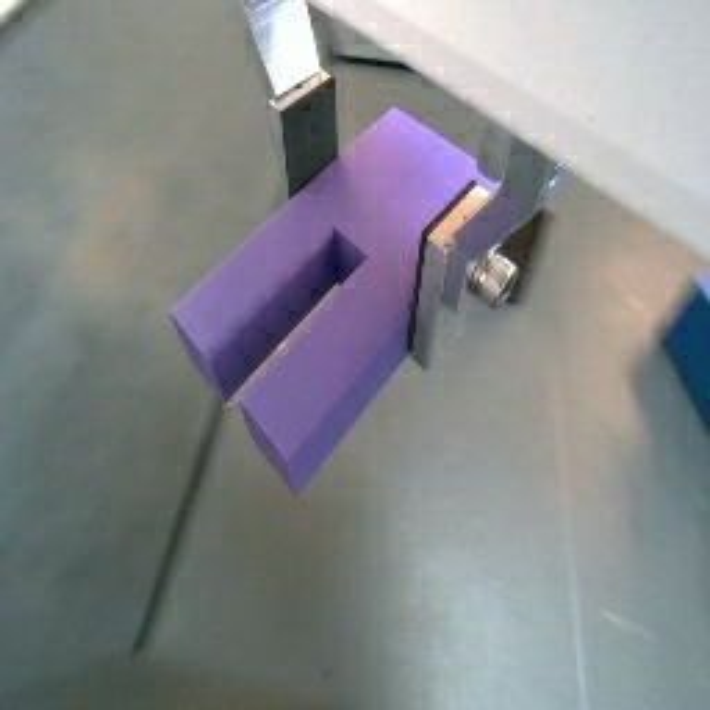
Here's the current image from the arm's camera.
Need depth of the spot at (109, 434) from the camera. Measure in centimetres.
Looks like 25.8cm.

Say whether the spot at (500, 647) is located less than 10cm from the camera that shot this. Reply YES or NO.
NO

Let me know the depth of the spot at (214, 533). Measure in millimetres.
Looks like 280mm.

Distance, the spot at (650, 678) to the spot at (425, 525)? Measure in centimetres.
roughly 13.7cm

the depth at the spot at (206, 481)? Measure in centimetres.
29.7cm or so.

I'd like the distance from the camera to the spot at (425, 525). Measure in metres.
0.282m from the camera.

